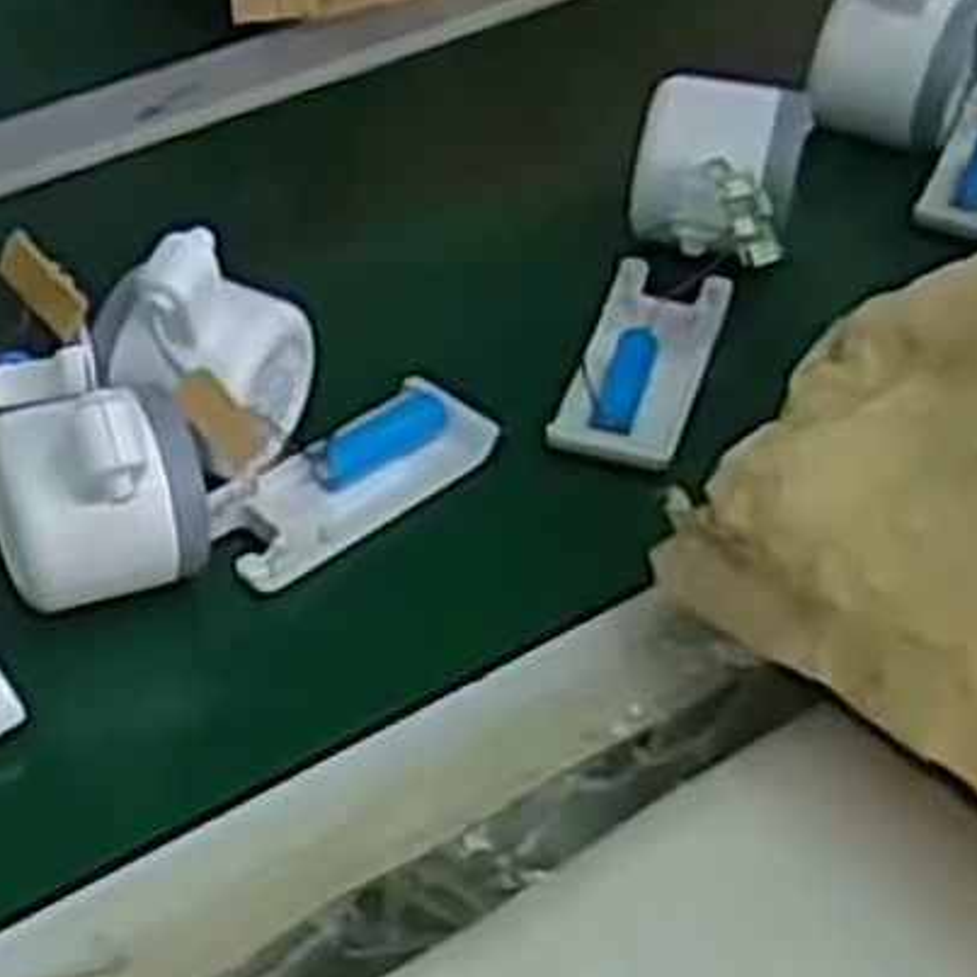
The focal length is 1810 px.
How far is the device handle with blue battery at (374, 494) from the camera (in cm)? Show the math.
Edge pixels: (239, 578), (489, 416)
Actual size ≈ 9.2 cm
Apparent size = √((489 − 239)² + (578 − 416)²) = 298 px
Depth = focal length × actual size ÷ apparent size = 1810 × 9.2 ÷ 298 = 55.9 cm
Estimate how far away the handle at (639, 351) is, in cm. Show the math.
Edge pixels: (643, 257), (566, 453)
Actual size ≈ 7.0 cm
Apparent size = √((643 − 566)² + (453 − 257)²) = 211 px
Depth = focal length × actual size ÷ apparent size = 1810 × 7.0 ÷ 211 = 60.0 cm
